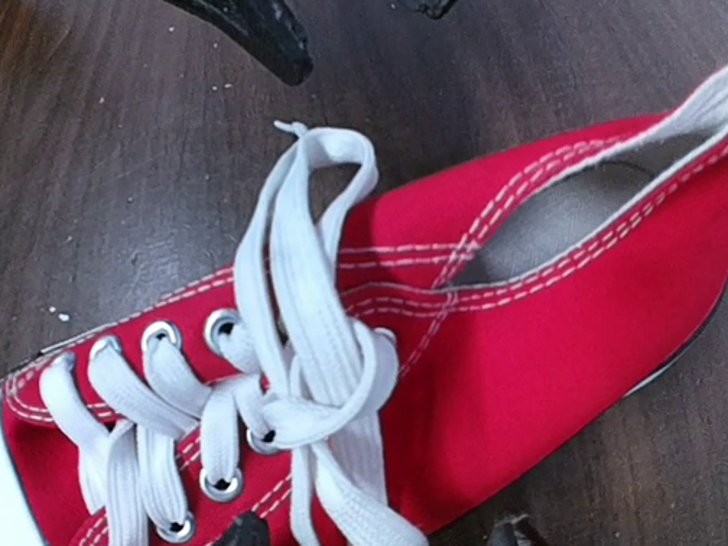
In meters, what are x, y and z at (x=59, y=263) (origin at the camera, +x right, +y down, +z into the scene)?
(-0.118, -0.004, 0.165)

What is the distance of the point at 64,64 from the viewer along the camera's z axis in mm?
210

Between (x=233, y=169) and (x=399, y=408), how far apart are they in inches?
4.28

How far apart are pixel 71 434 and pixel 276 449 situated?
4.8cm

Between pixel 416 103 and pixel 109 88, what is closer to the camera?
pixel 416 103

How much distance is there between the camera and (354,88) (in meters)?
0.178

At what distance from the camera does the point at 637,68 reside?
171 mm

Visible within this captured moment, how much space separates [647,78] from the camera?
0.169 m

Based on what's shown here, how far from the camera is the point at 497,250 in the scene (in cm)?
14.8

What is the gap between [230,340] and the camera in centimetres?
9.4

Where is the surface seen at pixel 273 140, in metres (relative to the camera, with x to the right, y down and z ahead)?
(-0.033, -0.048, 0.173)

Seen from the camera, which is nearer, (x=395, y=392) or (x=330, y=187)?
(x=395, y=392)

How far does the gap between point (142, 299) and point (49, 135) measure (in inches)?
4.28

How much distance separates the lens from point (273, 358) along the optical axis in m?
0.085

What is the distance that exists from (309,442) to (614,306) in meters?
0.070

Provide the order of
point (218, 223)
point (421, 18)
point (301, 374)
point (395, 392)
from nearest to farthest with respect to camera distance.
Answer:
point (301, 374) < point (395, 392) < point (218, 223) < point (421, 18)

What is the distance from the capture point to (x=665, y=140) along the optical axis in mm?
87

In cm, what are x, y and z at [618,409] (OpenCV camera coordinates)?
(7.5, 4.0, 12.8)

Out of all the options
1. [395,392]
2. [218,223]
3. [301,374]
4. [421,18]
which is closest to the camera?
[301,374]

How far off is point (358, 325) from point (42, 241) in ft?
0.525

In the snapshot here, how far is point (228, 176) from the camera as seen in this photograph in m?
0.169

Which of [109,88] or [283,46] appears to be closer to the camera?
[283,46]

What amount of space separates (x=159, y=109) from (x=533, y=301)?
0.166 metres
